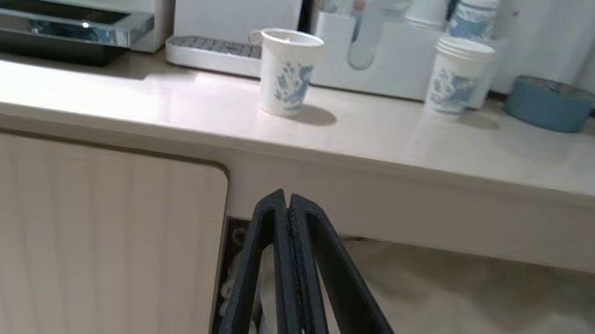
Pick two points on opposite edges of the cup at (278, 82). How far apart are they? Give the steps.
Physical size ≈ 10.4 cm
Edges: (272, 113), (289, 29)
Apparent size = √((289 - 272)² + (113 - 29)²) = 86 px
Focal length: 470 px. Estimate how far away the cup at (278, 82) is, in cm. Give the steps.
Depth = focal length × physical size / apparent size = 470 × 10.4 / 86 = 56.8 cm
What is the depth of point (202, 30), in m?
0.740
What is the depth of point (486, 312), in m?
0.779
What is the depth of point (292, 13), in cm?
71.6
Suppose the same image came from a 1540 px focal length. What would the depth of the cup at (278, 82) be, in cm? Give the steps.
Depth = focal length × physical size / apparent size = 1540 × 10.4 / 86 = 186.2 cm
